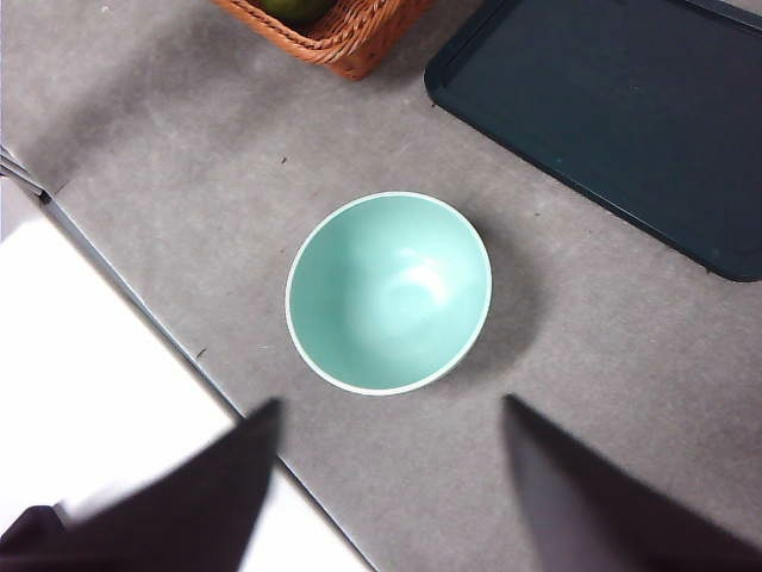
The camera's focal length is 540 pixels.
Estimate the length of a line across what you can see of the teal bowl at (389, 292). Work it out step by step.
Real span ≈ 11.7 cm
Opposite edges: (286, 294), (491, 294)
Span in the image = 491 - 286 = 205 px
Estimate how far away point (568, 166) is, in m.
0.35
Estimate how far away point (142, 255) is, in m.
0.42
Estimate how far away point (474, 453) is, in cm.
31.1
